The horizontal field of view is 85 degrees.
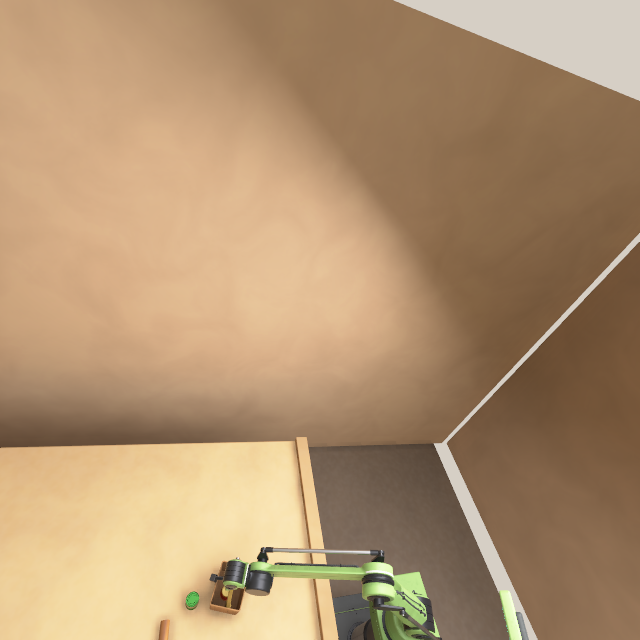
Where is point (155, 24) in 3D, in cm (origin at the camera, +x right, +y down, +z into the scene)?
(-53.5, -96.1, 114.1)

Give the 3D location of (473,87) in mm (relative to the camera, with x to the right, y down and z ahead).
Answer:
(626, -948, 1432)

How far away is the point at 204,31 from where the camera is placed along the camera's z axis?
46.20 inches

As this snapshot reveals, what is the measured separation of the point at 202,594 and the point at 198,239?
160.0cm

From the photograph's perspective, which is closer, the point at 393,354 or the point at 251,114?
the point at 251,114

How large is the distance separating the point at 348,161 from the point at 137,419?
2.251m

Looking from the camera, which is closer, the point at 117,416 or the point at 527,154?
the point at 527,154

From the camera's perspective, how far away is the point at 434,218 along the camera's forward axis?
5.974ft

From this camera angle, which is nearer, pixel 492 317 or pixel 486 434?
pixel 492 317

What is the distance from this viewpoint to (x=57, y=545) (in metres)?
1.539

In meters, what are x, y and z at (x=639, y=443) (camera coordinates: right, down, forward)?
(1.915, 0.740, 2.104)

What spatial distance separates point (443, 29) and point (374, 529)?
319.6 centimetres

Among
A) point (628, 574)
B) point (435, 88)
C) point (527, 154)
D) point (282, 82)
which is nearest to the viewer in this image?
point (282, 82)

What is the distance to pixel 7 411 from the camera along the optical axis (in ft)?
7.370

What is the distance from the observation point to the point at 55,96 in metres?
1.221

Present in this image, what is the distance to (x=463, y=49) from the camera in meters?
1.336

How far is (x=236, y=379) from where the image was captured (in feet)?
7.949

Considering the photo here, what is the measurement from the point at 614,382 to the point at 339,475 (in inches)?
85.34

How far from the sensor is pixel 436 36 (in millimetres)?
1294

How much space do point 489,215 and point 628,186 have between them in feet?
2.565

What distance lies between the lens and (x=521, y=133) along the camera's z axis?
62.82 inches

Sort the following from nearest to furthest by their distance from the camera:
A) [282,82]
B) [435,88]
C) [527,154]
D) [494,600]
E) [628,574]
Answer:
1. [282,82]
2. [435,88]
3. [527,154]
4. [628,574]
5. [494,600]

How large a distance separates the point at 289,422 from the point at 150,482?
1.259 m
